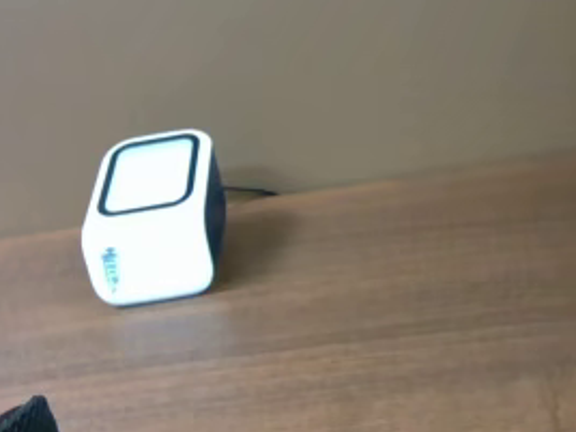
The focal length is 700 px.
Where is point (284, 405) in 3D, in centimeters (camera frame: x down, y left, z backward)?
(10.4, 0.0, -39.5)

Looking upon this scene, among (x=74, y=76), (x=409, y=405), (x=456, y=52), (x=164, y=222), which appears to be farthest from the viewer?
(x=74, y=76)

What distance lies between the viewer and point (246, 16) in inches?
22.89

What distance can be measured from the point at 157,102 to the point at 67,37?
0.088 meters

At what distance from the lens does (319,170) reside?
63.8cm

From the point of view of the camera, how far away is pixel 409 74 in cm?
58.6

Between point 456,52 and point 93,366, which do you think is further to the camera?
point 456,52

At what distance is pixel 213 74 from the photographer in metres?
0.608

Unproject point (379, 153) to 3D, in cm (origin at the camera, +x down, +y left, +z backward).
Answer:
(-5.6, -8.4, -62.3)

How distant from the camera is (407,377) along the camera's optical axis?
15.31 inches

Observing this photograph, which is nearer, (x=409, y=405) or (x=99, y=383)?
(x=409, y=405)

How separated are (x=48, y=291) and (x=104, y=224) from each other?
0.103 metres

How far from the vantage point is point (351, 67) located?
59.1 centimetres

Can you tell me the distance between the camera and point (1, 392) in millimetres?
473

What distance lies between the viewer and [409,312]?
1.450ft

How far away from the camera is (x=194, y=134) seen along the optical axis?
1.883 ft

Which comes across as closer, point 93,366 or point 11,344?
point 93,366

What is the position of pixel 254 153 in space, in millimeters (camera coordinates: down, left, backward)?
(-57, 27, -637)

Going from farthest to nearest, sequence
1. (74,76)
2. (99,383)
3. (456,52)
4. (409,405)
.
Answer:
(74,76) > (456,52) > (99,383) > (409,405)

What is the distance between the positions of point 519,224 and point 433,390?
7.21 inches

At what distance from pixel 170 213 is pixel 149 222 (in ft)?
0.051

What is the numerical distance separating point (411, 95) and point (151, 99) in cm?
22.6

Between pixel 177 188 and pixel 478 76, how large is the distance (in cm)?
26.7
